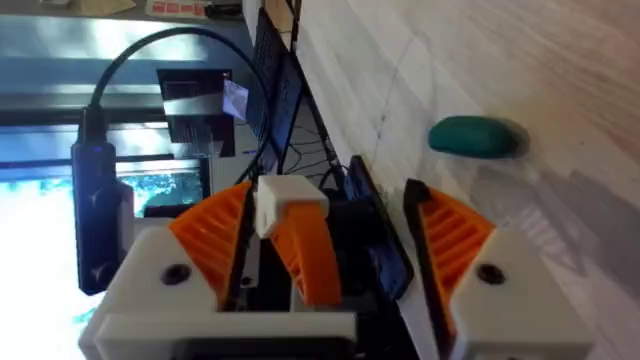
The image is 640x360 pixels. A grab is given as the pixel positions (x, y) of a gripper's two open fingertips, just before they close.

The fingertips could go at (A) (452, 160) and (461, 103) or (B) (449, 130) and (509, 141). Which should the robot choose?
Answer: A

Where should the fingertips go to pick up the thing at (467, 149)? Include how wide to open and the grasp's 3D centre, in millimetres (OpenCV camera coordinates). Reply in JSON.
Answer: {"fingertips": [[475, 168], [481, 100]], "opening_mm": 52, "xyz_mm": [118, -30, 281]}

